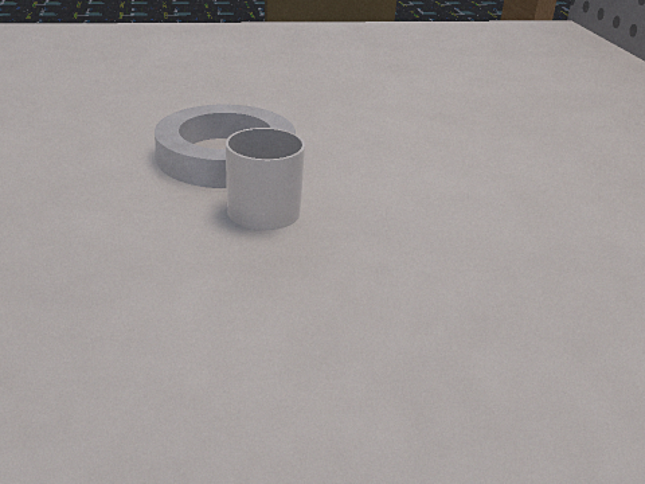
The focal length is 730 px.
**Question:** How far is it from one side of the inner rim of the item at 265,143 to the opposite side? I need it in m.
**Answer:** 0.051

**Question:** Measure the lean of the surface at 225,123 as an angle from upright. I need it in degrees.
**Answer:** 0

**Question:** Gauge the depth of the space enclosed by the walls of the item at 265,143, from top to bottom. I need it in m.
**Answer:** 0.049

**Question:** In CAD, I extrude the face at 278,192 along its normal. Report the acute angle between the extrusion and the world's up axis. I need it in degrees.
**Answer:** 89

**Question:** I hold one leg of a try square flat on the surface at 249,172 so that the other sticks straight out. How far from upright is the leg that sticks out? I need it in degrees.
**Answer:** 90

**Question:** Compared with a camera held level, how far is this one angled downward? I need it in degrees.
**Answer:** 31

